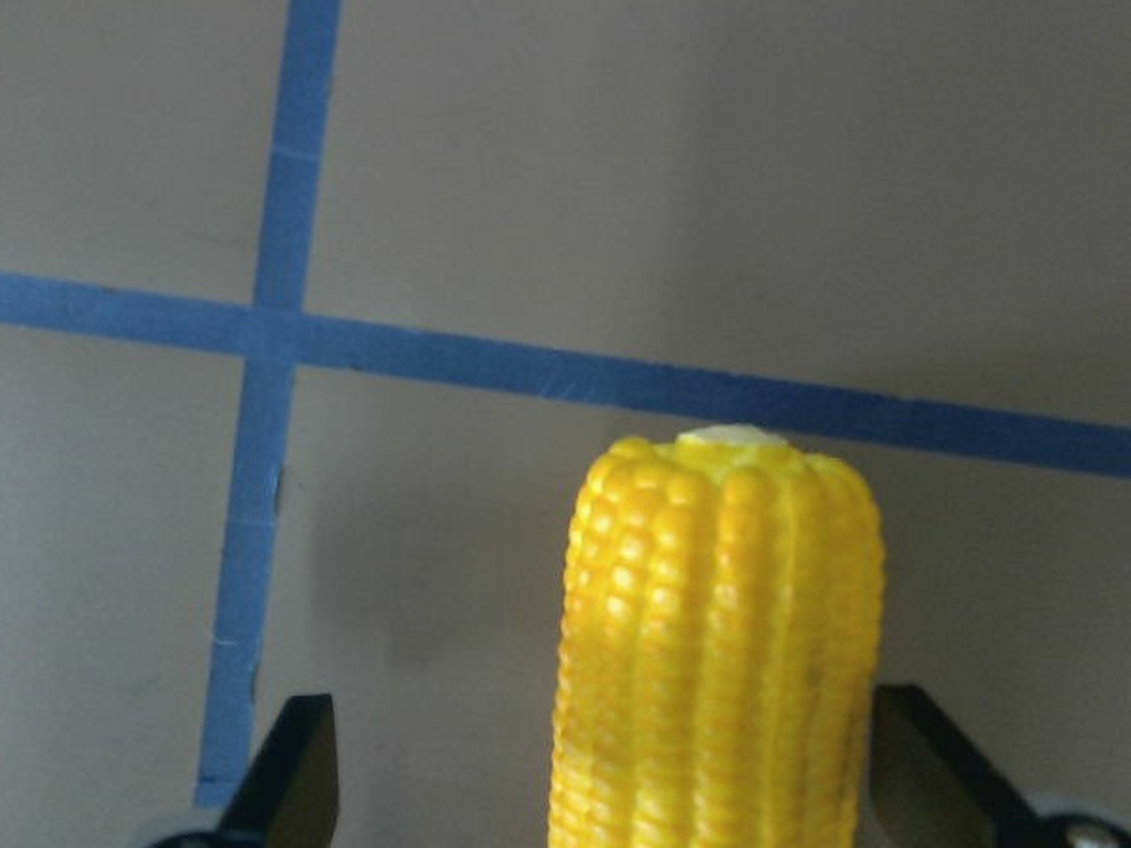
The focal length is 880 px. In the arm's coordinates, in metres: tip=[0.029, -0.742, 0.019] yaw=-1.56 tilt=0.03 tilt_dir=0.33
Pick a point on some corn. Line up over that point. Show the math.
Corn: at (723, 563)
Spot straight below the gripper: (595, 710)
Gap right in the picture ≈ 0.016 m
Gap up in the picture ≈ 0.035 m
Picture right, in the arm's axes = (cos(yaw), sin(yaw)) = (cos(-1.56), sin(-1.56)) = (0.011, -1.000)
Picture up, in the arm's axes = (-sin(yaw), cos(yaw)) = (1.000, 0.011)
Move = gap right × picture right + gap up × picture up = 0.016 × (0.011, -1.000) + 0.035 × (1.000, 0.011) = (0.035, -0.016) m
Goal = tip + move = (0.029, -0.742) + (0.035, -0.016) = (0.064, -0.758) m
Length of the move = √(0.035² + (-0.016)²) = 0.038 m
Lined up before moving (within 0.02 m)? 0.038 ≥ 0.02, so no
